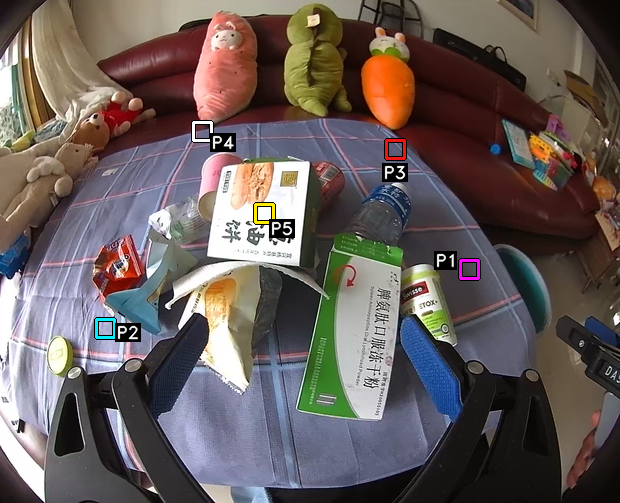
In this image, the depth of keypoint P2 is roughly 0.204 m.
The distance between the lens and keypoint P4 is 0.528 m.
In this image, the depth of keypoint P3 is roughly 0.508 m.
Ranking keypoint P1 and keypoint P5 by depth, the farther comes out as keypoint P1.
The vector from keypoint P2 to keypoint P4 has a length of 0.522 m.
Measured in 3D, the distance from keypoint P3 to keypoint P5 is 0.448 m.
